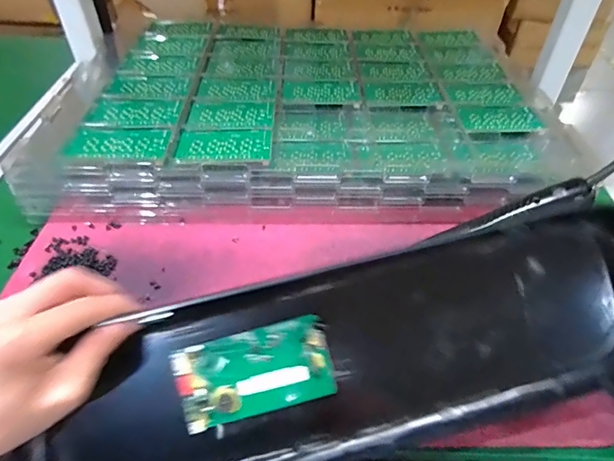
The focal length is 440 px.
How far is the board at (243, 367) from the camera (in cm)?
32.6
